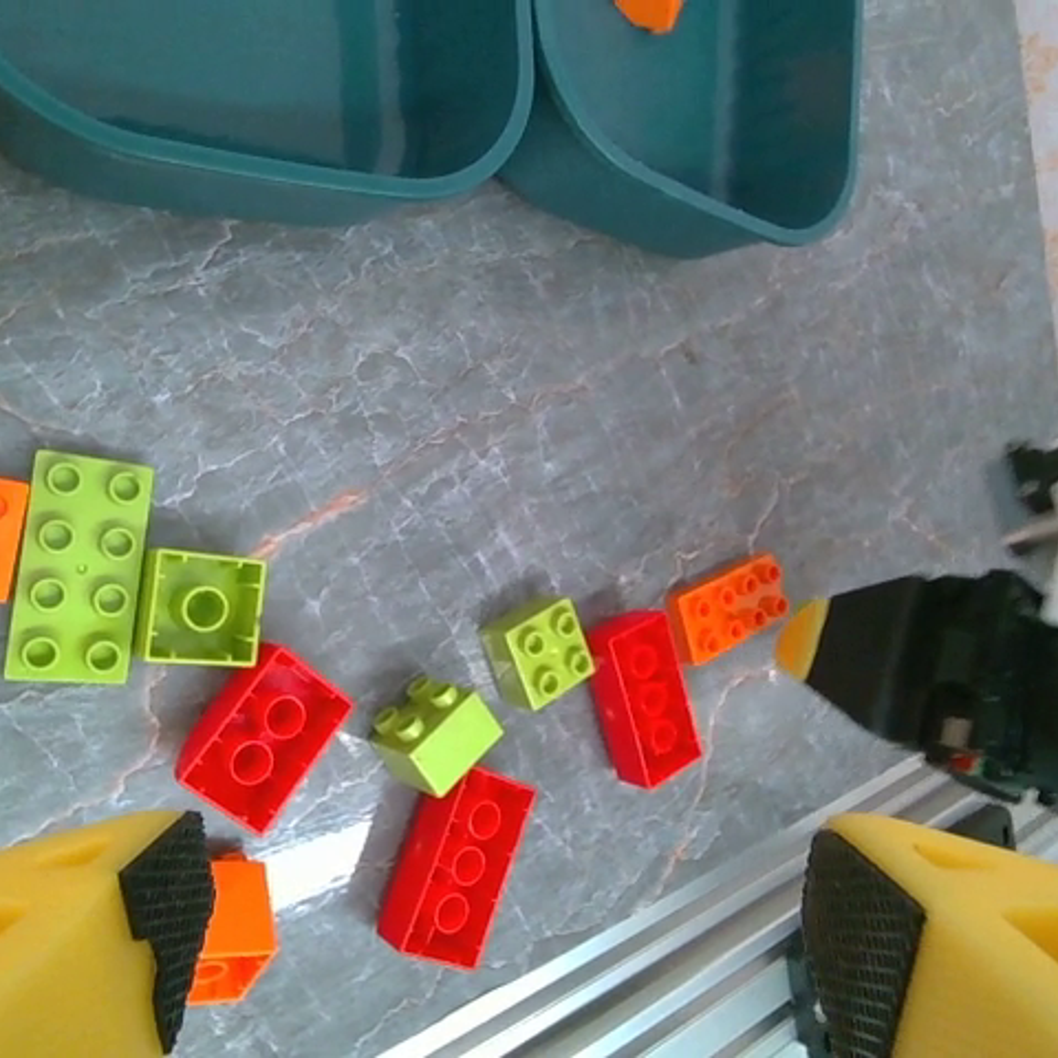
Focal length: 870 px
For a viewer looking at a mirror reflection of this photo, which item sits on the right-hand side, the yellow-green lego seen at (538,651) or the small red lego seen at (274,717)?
the small red lego
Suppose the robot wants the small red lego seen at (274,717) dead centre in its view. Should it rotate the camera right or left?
left
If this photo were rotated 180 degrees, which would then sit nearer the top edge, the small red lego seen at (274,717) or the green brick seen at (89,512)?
the small red lego
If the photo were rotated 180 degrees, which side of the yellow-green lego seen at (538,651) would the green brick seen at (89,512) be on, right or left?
right
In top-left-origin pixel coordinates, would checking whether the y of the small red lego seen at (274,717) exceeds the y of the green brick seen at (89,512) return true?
yes
